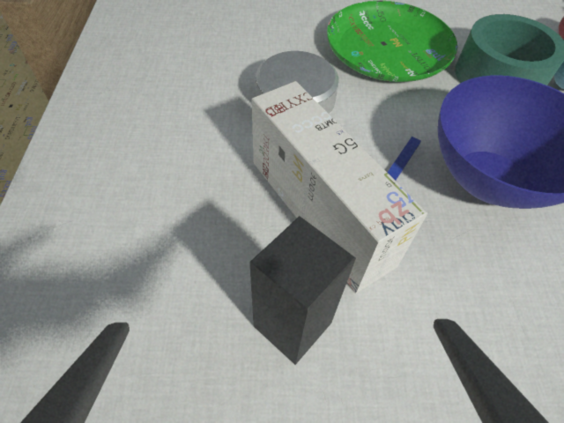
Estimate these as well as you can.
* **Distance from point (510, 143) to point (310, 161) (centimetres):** 23.3 centimetres
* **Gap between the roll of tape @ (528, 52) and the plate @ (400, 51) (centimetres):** 0.5 centimetres
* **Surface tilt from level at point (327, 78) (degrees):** 0°
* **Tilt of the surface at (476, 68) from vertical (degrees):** 0°
